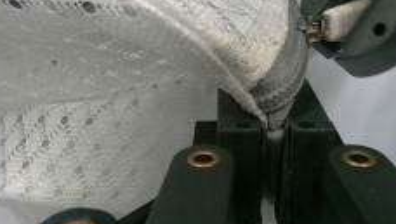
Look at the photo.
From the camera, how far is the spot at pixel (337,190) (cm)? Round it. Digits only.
7
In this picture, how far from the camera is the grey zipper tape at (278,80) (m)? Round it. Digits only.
0.09
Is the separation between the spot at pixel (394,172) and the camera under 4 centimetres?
no
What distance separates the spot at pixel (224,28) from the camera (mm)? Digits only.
86
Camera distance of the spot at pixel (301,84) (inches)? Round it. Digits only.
4
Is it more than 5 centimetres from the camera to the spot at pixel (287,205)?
yes
